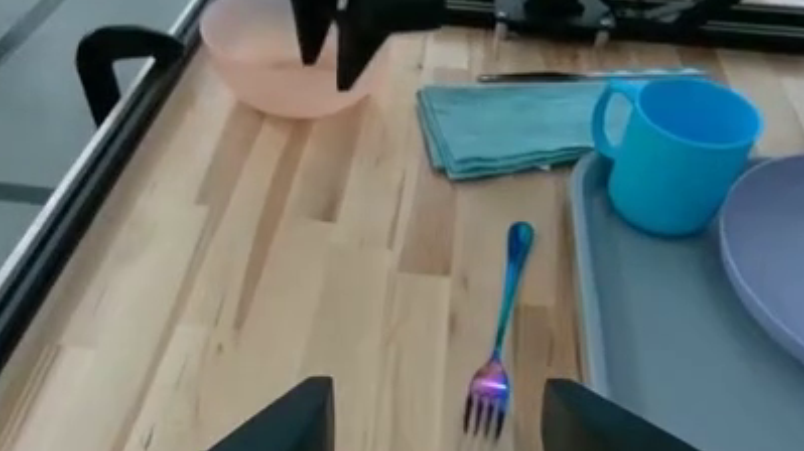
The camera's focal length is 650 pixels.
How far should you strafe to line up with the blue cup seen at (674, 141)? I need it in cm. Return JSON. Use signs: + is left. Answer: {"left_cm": -17.8}
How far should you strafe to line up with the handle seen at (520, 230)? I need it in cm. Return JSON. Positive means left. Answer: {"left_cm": -8.9}
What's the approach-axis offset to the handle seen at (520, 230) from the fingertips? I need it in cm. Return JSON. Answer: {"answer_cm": 39.2}
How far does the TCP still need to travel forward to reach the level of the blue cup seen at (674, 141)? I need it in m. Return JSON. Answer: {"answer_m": 0.346}
